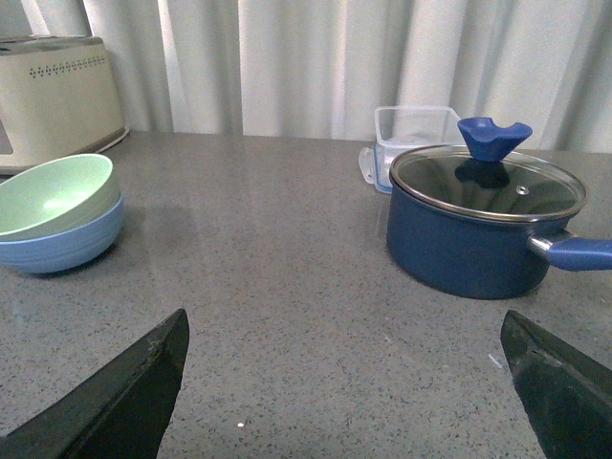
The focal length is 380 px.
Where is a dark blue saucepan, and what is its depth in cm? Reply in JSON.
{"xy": [479, 219], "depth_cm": 30.0}
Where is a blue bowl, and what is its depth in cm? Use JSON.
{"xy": [69, 249], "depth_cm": 34.9}
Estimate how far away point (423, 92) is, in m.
0.684
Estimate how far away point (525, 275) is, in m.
0.333
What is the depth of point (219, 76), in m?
0.754
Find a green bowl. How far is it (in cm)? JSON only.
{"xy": [62, 193], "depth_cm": 43.6}
